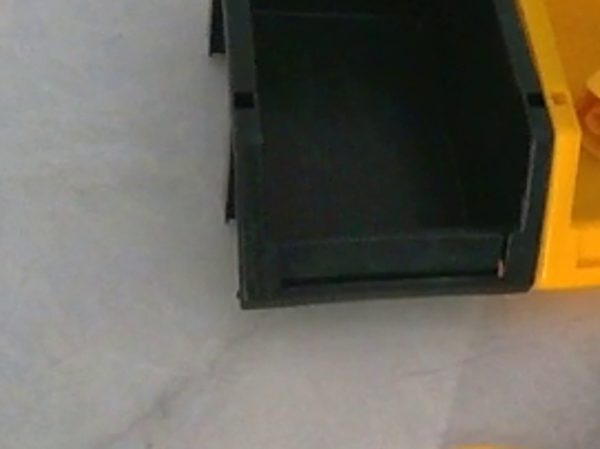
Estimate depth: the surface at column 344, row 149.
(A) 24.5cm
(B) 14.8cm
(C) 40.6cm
C

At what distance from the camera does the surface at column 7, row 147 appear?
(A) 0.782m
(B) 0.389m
B

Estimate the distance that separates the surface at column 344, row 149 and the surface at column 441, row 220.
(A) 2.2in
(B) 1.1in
A

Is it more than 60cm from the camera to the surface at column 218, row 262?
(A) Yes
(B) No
B

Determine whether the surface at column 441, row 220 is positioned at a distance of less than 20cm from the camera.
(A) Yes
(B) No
B

